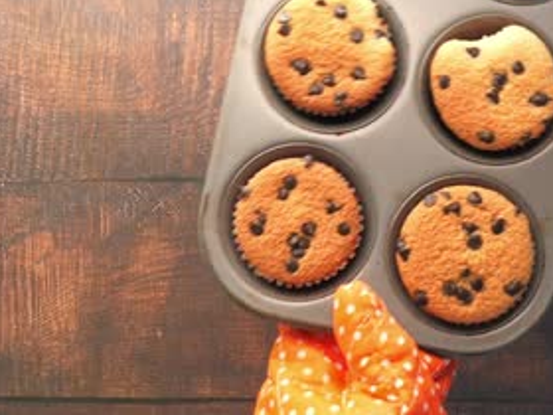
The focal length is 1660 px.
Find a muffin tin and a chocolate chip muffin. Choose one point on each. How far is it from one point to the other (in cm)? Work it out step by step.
Muffin tin: pixel (405, 109), depth ≈ 83.4 cm
Chocolate chip muffin: pixel (467, 253), depth ≈ 83.3 cm
Offset in the image plane ≈ 7.8 cm
Depth offset = 83.4 - 83.3 = 0.1 cm
Straight-line distance = sqrt(offset in the image plane^2 + depth offset^2) = sqrt(7.8^2 + 0.1^2) = 7.8 cm
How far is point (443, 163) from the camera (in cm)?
83.6
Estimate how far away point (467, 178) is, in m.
0.836
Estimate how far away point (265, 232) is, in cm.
82.9
